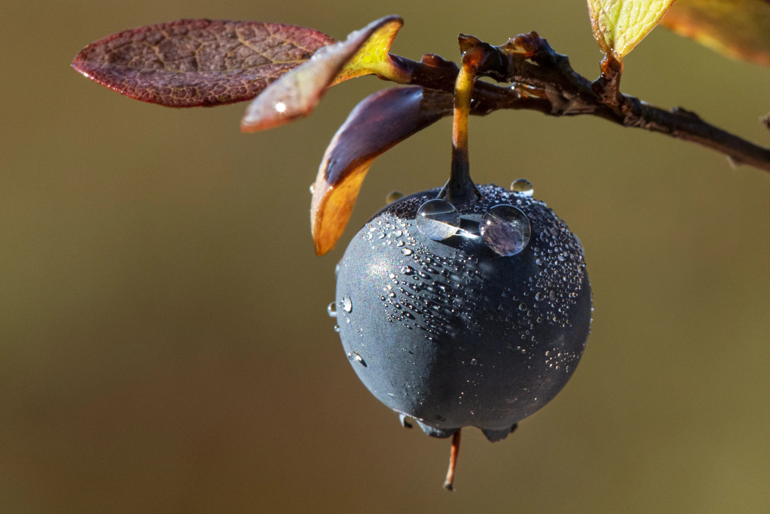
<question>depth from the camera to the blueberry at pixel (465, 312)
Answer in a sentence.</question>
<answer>The camera sees the blueberry at pixel (465, 312) at a depth of 4 centimeters.</answer>
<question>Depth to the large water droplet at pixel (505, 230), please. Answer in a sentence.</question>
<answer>Relative to the camera, the large water droplet at pixel (505, 230) sits at a depth of 4 centimeters.</answer>
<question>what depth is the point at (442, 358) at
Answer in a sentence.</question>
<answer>From where the picture was taken, the point at (442, 358) is about 4 centimeters away.</answer>
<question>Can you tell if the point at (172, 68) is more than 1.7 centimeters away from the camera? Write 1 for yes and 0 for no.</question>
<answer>1</answer>
